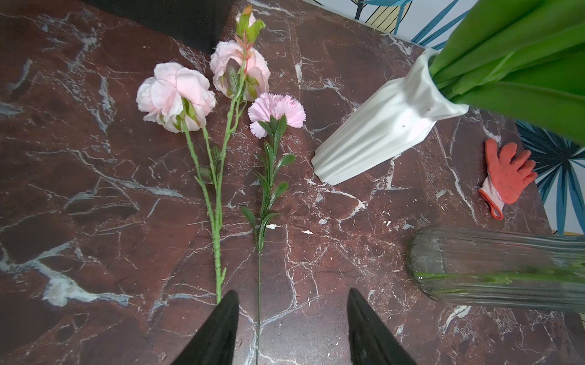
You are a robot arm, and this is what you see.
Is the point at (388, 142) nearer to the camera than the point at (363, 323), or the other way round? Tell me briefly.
Looks like the point at (363, 323).
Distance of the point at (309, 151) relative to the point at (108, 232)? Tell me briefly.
Estimated: 25.6 cm.
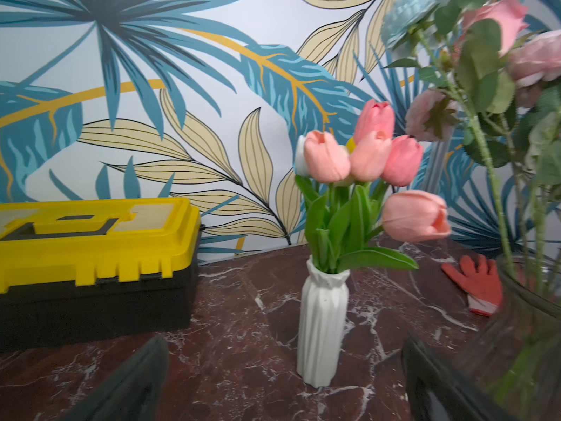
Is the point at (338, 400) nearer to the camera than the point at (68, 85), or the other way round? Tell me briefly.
Looks like the point at (338, 400).
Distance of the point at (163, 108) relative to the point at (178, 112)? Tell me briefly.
Estimated: 2.7 cm.
